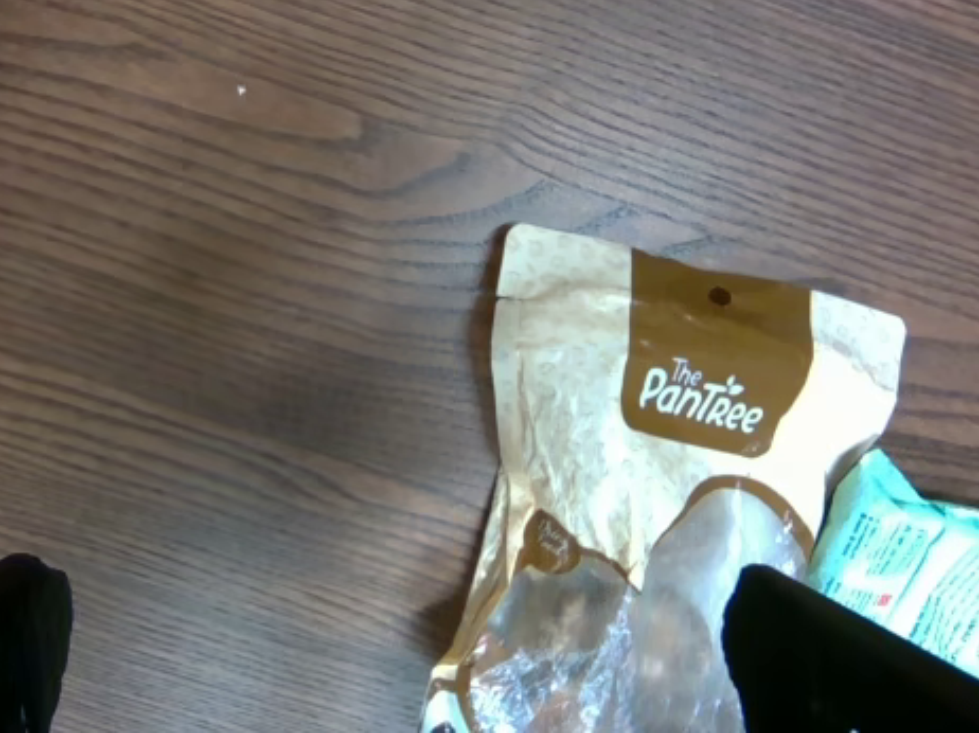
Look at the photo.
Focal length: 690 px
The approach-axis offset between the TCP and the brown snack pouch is 130 mm.
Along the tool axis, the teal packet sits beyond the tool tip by 113 mm.
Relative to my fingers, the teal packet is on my right.
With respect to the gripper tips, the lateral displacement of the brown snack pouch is 101 mm to the right.
